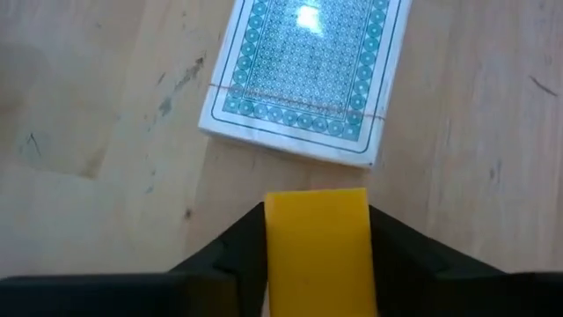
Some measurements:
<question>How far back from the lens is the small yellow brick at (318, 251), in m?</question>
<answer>about 0.084 m</answer>
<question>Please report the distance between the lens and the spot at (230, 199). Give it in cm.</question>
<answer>about 12.0 cm</answer>
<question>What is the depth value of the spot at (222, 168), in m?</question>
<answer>about 0.122 m</answer>
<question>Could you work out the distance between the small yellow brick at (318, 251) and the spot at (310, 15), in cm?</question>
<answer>about 8.5 cm</answer>
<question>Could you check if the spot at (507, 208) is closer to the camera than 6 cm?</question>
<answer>no</answer>
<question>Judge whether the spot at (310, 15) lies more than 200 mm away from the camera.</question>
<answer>no</answer>
